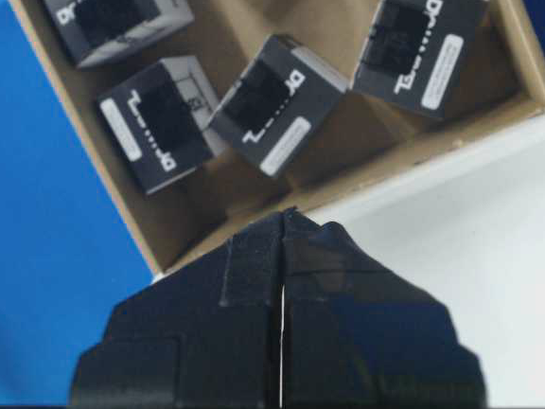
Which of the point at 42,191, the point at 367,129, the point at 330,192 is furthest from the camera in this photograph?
the point at 42,191

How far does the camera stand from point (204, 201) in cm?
39.6

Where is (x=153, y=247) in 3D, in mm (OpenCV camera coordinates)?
(-66, 24, 338)

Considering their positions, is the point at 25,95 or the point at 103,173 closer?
the point at 103,173

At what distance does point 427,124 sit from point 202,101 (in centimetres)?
13.0

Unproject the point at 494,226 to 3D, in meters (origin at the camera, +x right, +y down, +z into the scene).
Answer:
(0.131, 0.013, 0.365)

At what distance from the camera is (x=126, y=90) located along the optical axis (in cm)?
32.9

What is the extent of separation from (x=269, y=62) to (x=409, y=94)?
71 millimetres

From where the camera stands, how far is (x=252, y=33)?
36.3cm

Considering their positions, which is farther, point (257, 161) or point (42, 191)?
point (42, 191)

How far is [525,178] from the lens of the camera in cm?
35.5

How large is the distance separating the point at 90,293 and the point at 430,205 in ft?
0.78

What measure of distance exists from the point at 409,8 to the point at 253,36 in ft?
0.34

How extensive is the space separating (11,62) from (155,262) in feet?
0.56

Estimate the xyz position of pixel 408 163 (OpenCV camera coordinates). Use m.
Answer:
(0.066, -0.020, 0.301)

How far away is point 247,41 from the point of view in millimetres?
364

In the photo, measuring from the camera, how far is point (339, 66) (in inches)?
14.13

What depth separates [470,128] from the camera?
0.31 metres

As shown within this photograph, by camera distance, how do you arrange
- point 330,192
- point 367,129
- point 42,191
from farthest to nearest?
point 42,191 > point 367,129 > point 330,192

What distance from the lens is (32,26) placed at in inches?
12.33

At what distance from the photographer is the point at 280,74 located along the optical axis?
1.023 ft

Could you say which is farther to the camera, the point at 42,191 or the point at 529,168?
the point at 42,191

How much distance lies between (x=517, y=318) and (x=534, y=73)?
6.49 inches
